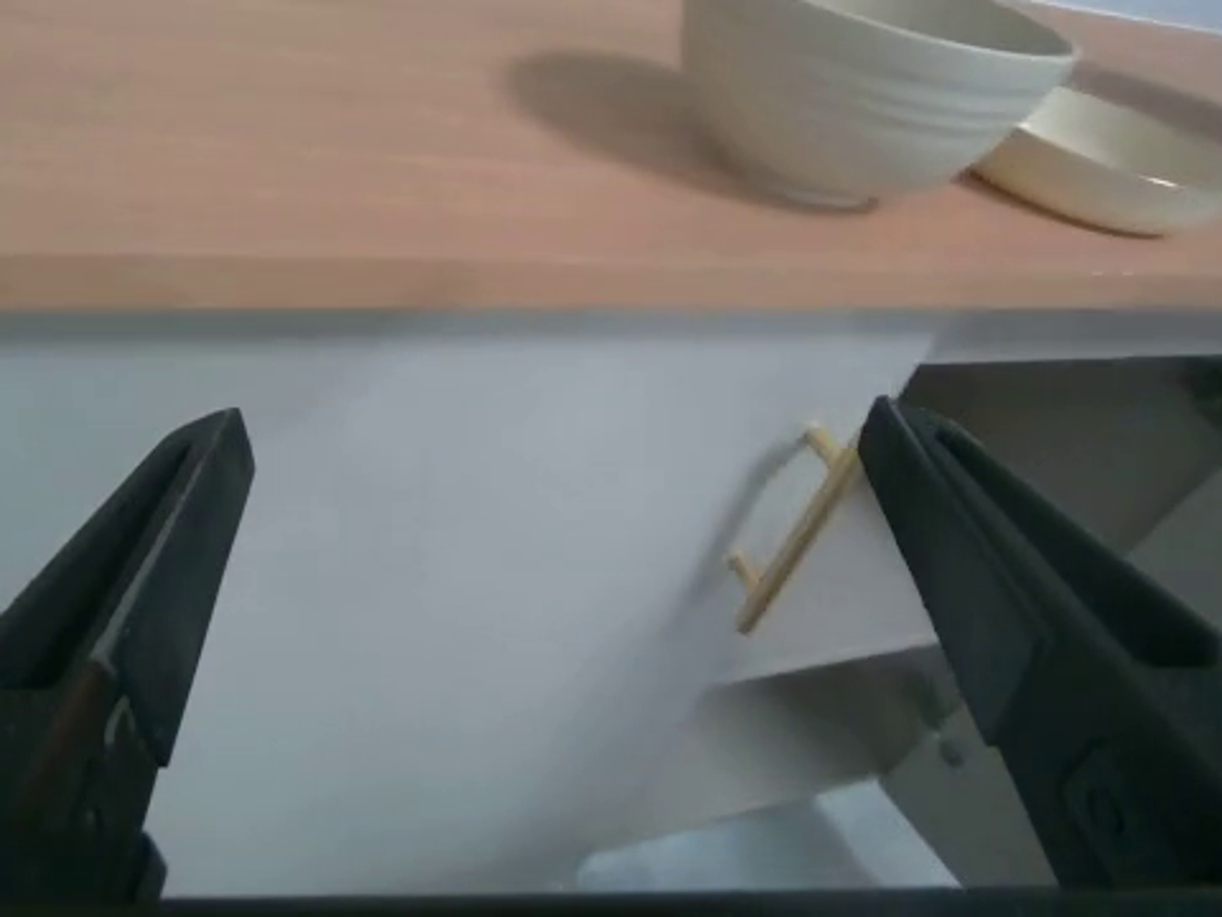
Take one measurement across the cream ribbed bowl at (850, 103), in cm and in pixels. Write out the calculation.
True size ≈ 10.6 cm
Edges: (693, 103), (1039, 103)
Size in the image = 1039 − 693 = 346 px
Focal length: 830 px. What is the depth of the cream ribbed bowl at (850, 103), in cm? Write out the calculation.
Distance from the camera = focal length × true size ÷ size in the image = 830 × 10.6 ÷ 346 = 25.4 cm
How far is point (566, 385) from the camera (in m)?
0.278
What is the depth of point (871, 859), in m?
0.970
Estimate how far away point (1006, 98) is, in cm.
24.7
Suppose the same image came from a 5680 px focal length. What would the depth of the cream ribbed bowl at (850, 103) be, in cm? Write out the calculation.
Distance from the camera = focal length × true size ÷ size in the image = 5680 × 10.6 ÷ 346 = 174.0 cm
